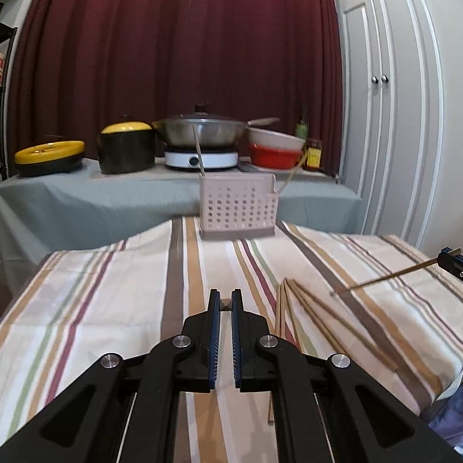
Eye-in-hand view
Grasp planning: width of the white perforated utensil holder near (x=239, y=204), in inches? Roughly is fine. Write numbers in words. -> Seven inches
